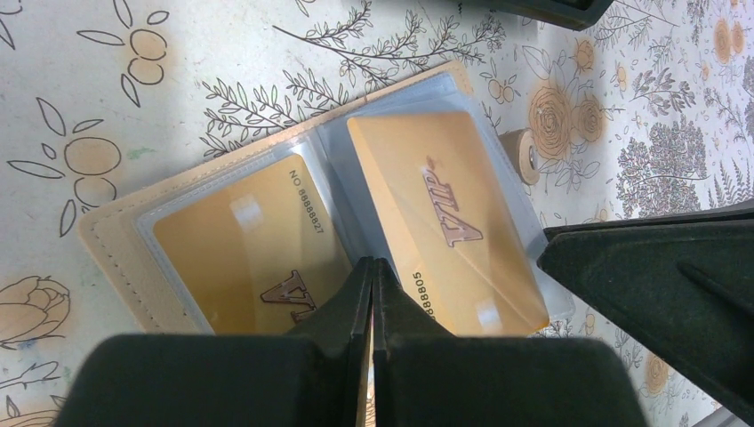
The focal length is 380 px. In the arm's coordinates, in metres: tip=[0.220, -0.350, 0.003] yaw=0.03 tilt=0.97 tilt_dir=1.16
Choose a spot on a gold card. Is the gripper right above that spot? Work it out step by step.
Gold card: at (250, 242)
Where the gripper would land: (373, 265)
Offset right in the image: about -0.048 m
Offset up in the image: about 0.011 m
Image right, in the arm's axes = (cos(yaw), sin(yaw)) = (cos(0.03), sin(0.03)) = (1.000, 0.030)
Image up, in the arm's axes = (-sin(yaw), cos(yaw)) = (-0.030, 1.000)
Move = offset right * image right + offset up * image up = -0.048 * (1.000, 0.030) + 0.011 * (-0.030, 1.000) = (-0.048, 0.010) m
New position = tip + move = (0.220, -0.350) + (-0.048, 0.010) = (0.172, -0.340) m
Length of the move = sqrt((-0.048)^2 + 0.010^2) = 0.049 m
Lined up (within 0.02 m)? 0.049 >= 0.02, so no
